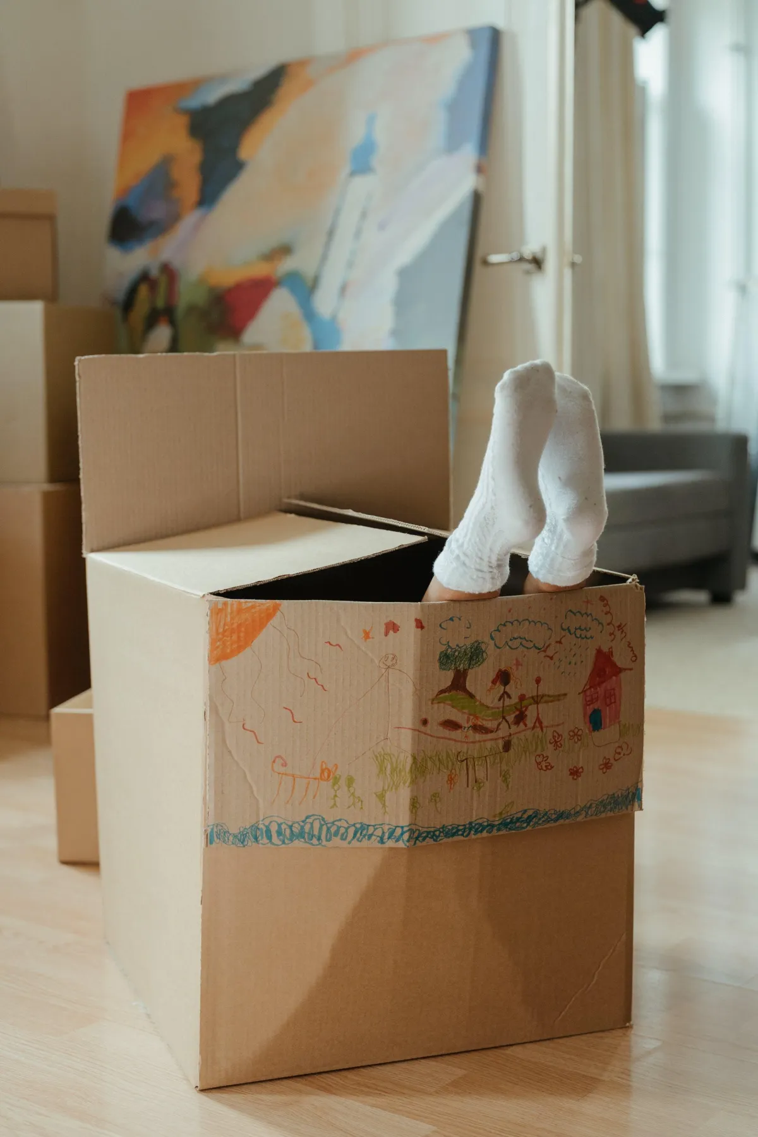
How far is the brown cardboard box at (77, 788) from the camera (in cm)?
166.4
